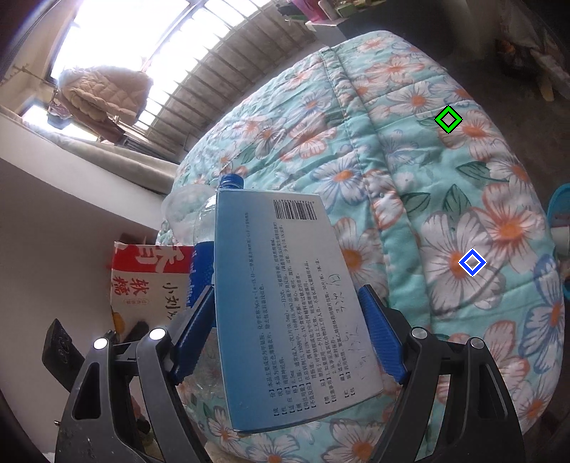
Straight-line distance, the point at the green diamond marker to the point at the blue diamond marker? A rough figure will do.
13 centimetres
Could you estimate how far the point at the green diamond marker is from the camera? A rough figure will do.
14 centimetres
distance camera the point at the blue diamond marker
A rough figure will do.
11 centimetres
